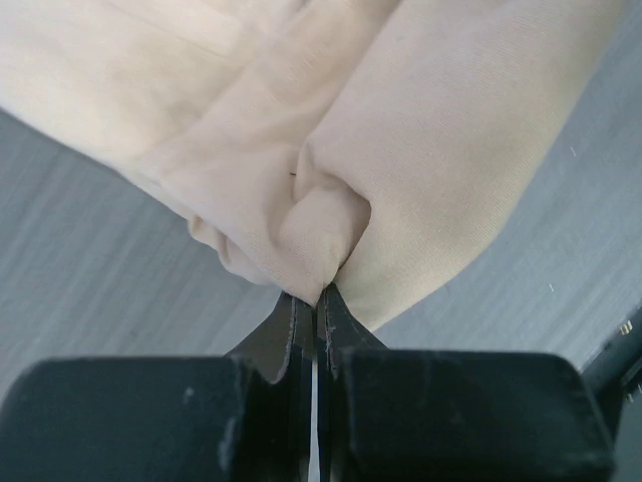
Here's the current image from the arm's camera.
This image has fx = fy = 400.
Query: Estimate the camera's range to the spot at pixel (110, 328). Give it in metres. A rough figure will do.
Result: 0.28 metres.
Query: What's the depth of the spot at pixel (340, 31) in this frame (metres)? A rough figure will do.
Result: 0.24 metres.
Query: How far away does the spot at pixel (297, 273) sit from the point where this was shot (metres)? A rough figure will do.
Result: 0.14 metres.
